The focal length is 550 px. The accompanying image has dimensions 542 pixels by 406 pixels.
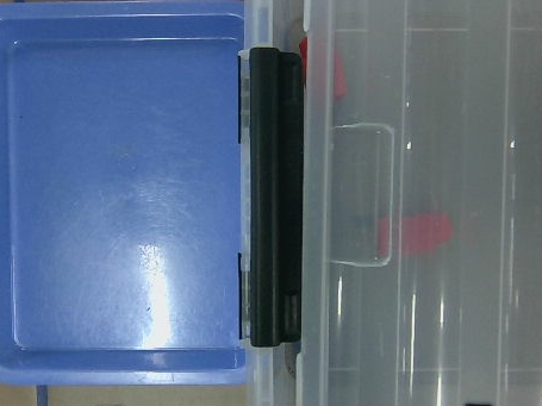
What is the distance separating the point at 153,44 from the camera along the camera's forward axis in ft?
1.643

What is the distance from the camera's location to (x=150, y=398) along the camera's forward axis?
1.654ft

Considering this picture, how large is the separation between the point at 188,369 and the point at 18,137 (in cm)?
26.2

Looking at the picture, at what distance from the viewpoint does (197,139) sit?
50.3 cm

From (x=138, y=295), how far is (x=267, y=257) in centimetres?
21.6

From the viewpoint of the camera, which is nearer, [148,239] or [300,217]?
[300,217]

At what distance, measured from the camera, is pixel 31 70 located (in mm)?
500

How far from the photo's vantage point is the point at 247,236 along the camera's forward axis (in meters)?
0.339

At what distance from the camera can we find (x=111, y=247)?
0.502m

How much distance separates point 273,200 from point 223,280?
19.2 cm

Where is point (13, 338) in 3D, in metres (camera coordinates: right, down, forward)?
(-0.237, 0.125, 0.500)

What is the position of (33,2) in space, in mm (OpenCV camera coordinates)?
(-208, -176, 480)

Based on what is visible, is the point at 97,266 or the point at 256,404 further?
the point at 97,266

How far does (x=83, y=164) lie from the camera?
1.645ft

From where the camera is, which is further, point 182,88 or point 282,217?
point 182,88

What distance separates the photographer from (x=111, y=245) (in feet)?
1.647

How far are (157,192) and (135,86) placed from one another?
0.099 metres

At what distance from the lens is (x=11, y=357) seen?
0.488 m

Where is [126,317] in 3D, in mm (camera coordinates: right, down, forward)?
(-133, 105, 503)

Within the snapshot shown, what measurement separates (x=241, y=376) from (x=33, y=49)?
350 mm

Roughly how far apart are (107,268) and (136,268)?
0.086 ft
